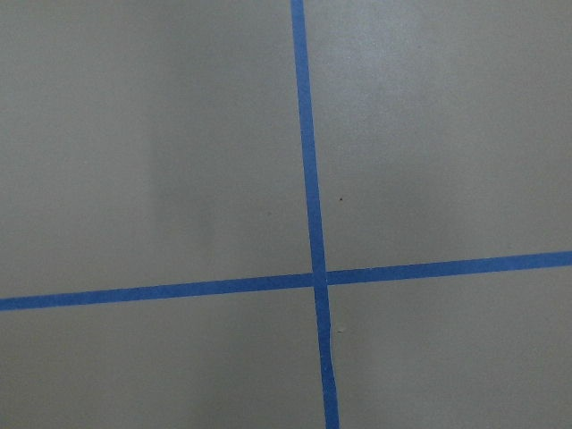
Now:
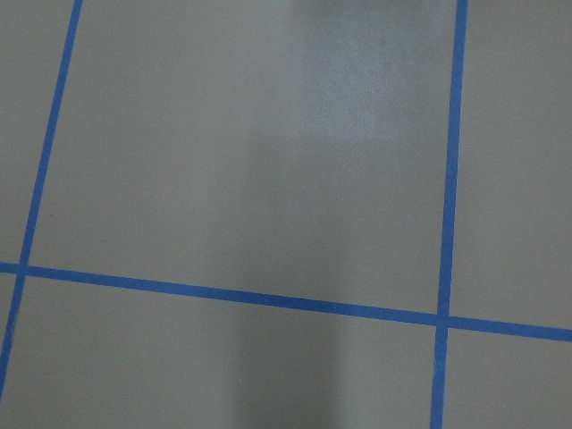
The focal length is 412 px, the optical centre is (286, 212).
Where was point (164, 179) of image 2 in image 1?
[482, 121]
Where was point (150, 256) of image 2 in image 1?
[494, 226]
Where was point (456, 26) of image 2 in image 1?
out of view
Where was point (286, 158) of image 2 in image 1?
out of view
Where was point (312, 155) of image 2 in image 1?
out of view
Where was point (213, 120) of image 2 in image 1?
[529, 32]
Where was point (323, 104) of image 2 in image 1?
out of view
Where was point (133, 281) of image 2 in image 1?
[480, 263]
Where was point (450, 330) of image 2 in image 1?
out of view
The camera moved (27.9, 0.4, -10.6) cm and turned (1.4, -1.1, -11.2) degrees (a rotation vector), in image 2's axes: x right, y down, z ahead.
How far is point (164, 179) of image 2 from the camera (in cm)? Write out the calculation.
Match in image 1: (482, 121)
Lens distortion: small
Without the rotation = (482, 121) rotated by (-1.4, 1.1, 11.2) degrees = (504, 171)
Parallax in x = 504 − 164 = 340 px
Pixels from centre = 504 − 286 = 218 px
Depth = (focal length × move right − pixels from centre × move ahead) / parallax = (412 × 27.9 − 218 × (-10.6)) / 340 = (11494.8 − (-2310.8)) / 340 = 13805.6 / 340 = 40.6 cm
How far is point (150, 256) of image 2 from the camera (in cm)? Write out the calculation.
Match in image 1: (494, 226)
Lens distortion: small
Without the rotation = (494, 226) rotated by (-1.4, 1.1, 11.2) degrees = (497, 278)
Parallax in x = 497 − 150 = 347 px
Pixels from centre = 497 − 286 = 211 px
Depth = (focal length × move right − pixels from centre × move ahead) / parallax = (412 × 27.9 − 211 × (-10.6)) / 347 = (11494.8 − (-2236.6)) / 347 = 13731.4 / 347 = 39.6 cm
